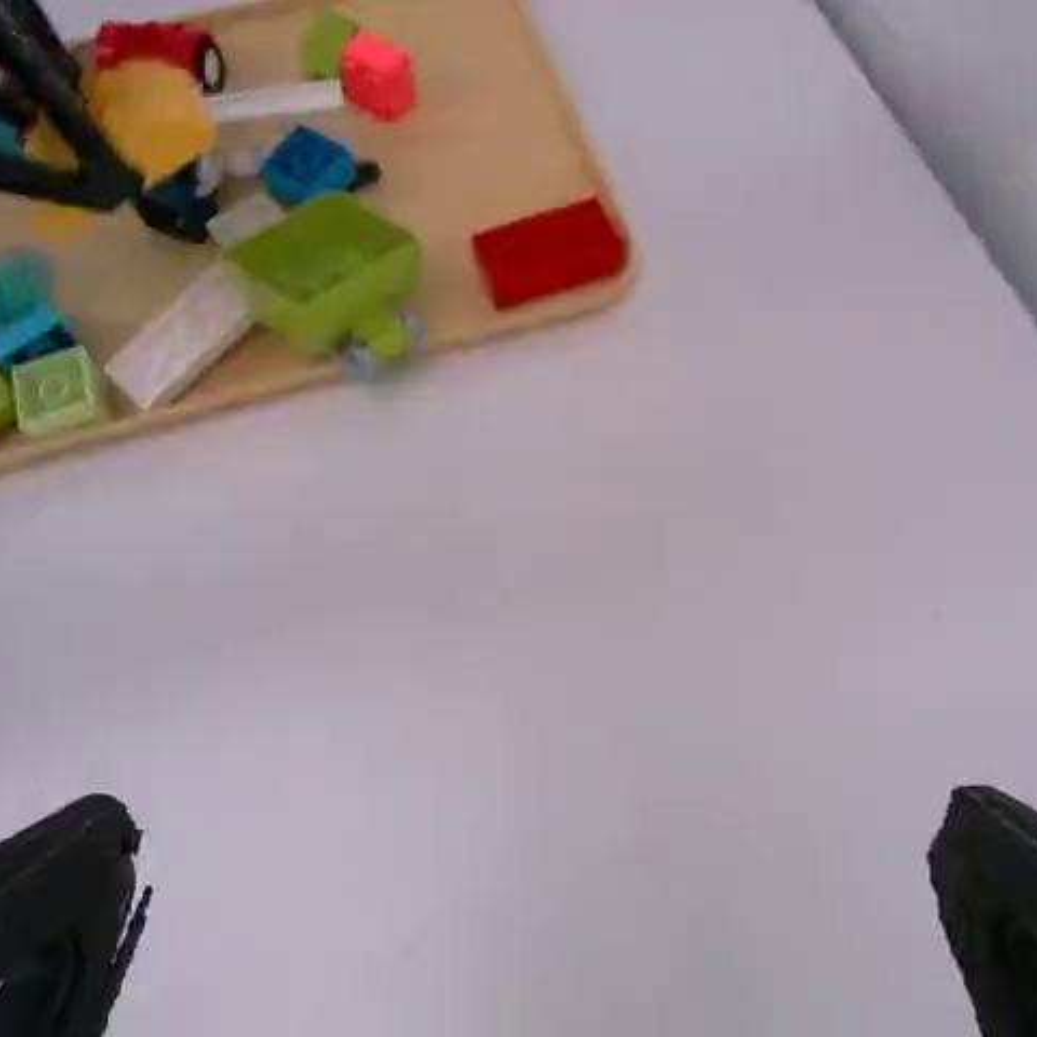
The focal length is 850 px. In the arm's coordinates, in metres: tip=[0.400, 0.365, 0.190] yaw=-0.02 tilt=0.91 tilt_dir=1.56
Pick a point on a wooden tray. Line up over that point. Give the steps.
Wooden tray: pixel (491, 150)
Going straight down, the gripper lands at: (552, 913)
Offset right in the image ≈ -0.027 m
Offset up in the image ≈ 0.365 m
Image right, in the arm's axes = (cos(yaw), sin(yaw)) = (cos(-0.02), sin(-0.02)) = (1.000, -0.020)
Image up, in the arm's axes = (-sin(yaw), cos(yaw)) = (0.020, 1.000)
Move = offset right × image right + offset up × image up = -0.027 × (1.000, -0.020) + 0.365 × (0.020, 1.000) = (-0.020, 0.366) m
New position = tip + move = (0.400, 0.365) + (-0.020, 0.366) = (0.380, 0.731) m
Length of the move = √((-0.020)² + 0.366²) = 0.367 m
Lined up before moving (within 0.02 m)? 0.367 ≥ 0.02, so no
